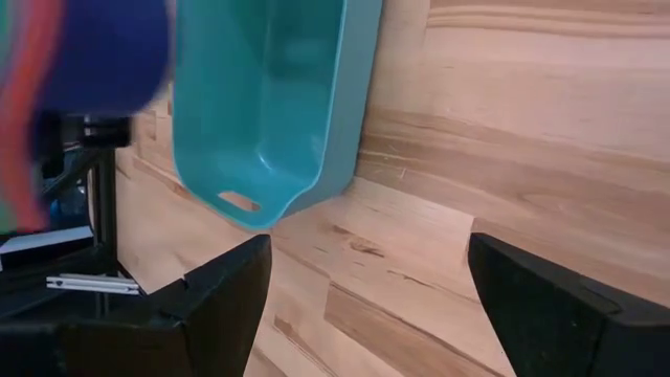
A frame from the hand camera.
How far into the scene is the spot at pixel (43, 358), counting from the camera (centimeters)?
Around 3.6 cm.
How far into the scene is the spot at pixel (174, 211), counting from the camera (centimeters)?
Around 48.1 cm.
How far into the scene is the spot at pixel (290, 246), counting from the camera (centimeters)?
Around 32.0 cm.
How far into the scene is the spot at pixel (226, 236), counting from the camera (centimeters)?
Around 39.4 cm.
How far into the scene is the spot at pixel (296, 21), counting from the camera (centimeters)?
Around 28.2 cm.
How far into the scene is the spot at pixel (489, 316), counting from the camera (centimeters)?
Around 9.4 cm.
